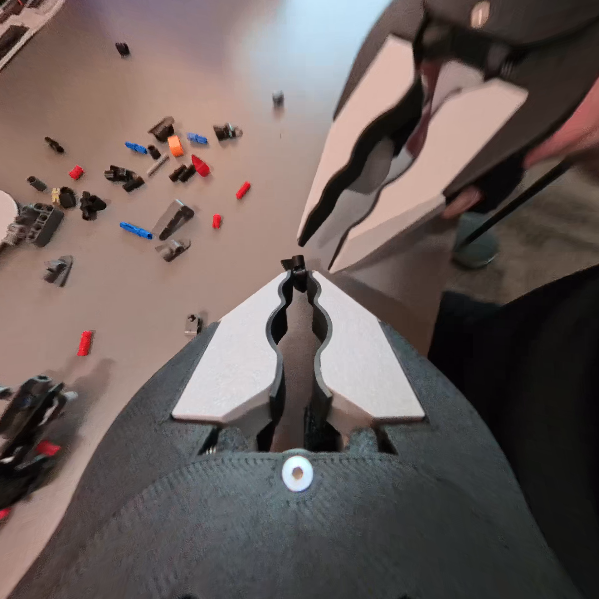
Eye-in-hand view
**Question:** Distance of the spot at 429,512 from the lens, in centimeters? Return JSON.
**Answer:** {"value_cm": 4.4}

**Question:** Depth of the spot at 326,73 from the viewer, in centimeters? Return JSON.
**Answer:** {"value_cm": 23.6}

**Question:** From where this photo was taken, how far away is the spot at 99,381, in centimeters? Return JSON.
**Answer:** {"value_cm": 15.7}

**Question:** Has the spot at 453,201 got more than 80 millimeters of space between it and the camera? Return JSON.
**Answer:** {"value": true}

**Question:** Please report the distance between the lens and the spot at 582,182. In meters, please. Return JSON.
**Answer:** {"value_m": 1.143}

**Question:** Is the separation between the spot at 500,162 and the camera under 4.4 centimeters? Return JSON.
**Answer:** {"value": false}

